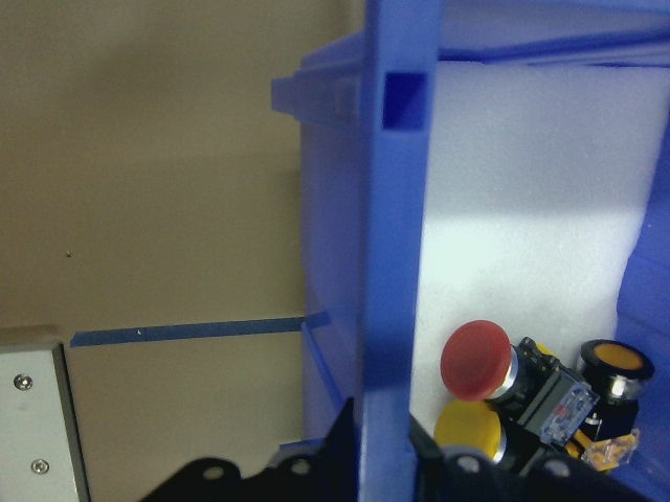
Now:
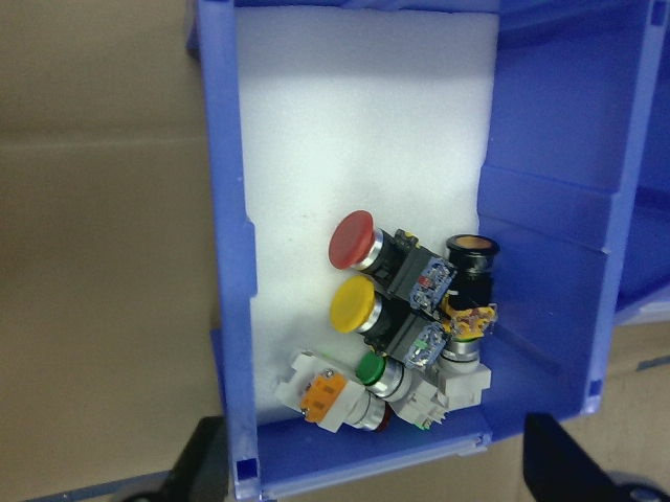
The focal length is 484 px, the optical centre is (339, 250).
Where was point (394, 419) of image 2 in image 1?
hidden
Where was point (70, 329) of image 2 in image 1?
[155, 128]
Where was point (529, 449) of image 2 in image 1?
on the gripper
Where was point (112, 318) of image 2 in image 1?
[197, 120]
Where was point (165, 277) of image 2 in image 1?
[254, 78]
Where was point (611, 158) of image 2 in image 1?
out of view
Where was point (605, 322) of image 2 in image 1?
out of view
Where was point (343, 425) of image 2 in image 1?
hidden
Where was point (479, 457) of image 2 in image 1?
hidden
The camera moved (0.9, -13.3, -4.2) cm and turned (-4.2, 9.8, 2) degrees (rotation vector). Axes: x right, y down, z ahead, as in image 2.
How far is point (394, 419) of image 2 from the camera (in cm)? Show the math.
In image 1: hidden, so can't triangulate
Depth by eye ~ 34.6 cm
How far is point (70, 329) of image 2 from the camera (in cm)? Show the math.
In image 1: (155, 128)
Lens distortion: small
Without the rotation = (155, 128) rotated by (4.2, -9.8, -2) degrees = (42, 86)
Parallax in y = 86 - 329 = -243 px
Pixels from centre = 86 - 250 = -164 px
Depth = (focal length * move down - pixels from centre * move ahead) / parallax = (484 * (-13.3) - (-164) * (-4.2)) / (-243) = (-6437.2 - 688.8) / (-243) = -7126 / (-243) = 29.3 cm
